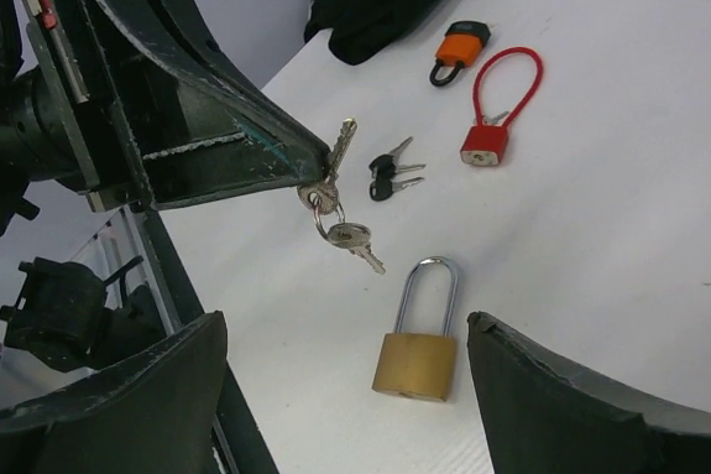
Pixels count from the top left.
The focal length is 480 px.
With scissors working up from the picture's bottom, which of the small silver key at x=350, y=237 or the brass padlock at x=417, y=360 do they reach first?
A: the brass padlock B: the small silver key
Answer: A: the brass padlock
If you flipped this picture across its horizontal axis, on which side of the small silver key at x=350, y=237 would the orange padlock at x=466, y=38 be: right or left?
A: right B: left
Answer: A: right
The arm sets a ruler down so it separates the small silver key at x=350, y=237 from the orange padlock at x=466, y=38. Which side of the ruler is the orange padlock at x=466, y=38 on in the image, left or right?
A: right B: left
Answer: A: right
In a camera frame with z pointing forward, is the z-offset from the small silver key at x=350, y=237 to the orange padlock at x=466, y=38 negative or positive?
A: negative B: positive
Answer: B: positive
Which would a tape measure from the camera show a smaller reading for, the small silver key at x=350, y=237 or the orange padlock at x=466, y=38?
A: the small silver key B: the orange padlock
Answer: A: the small silver key
